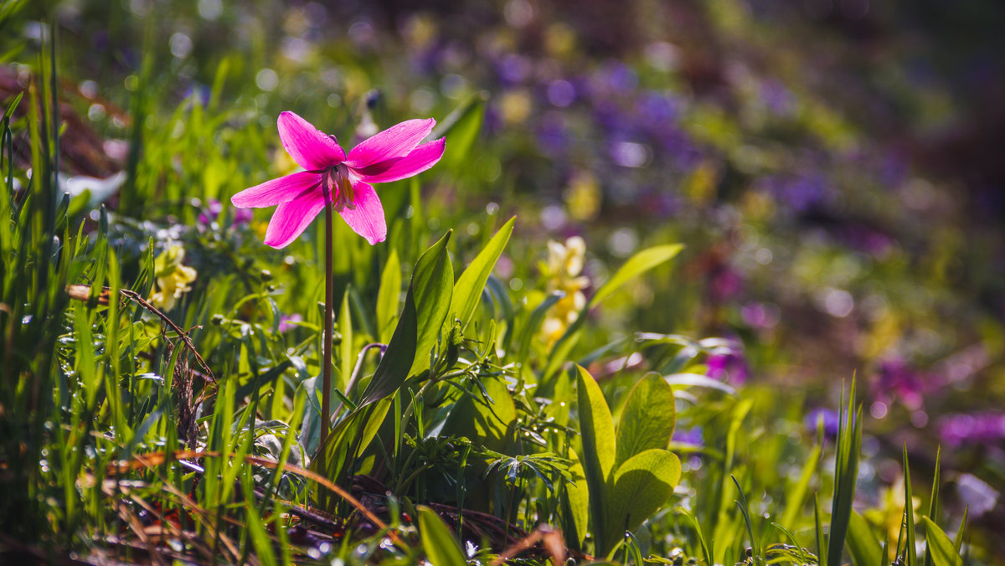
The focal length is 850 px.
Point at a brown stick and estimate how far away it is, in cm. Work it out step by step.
Location: (146, 305)
Edge pixels: (69, 285), (215, 376)
Span in the image = √((215 - 69)² + (376 - 285)²) = 172 px
Physical span ≈ 5.2 cm
Depth = focal length × physical span / span in the image = 850 × 5.2 / 172 = 25.7 cm
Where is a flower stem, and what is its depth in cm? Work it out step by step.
Location: (327, 320)
Edge pixels: (323, 445), (327, 185)
Span in the image = √((327 - 323)² + (445 - 185)²) = 260 px
Physical span ≈ 7.9 cm
Depth = focal length × physical span / span in the image = 850 × 7.9 / 260 = 25.8 cm
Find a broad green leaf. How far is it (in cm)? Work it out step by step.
Location: (596, 449)
Edge pixels: (579, 366), (604, 549)
Span in the image = √((604 - 579)² + (549 - 366)²) = 185 px
Physical span ≈ 6.4 cm
Depth = focal length × physical span / span in the image = 850 × 6.4 / 185 = 29.4 cm
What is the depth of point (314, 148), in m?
0.24
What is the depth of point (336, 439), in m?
0.27
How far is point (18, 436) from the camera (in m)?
0.21
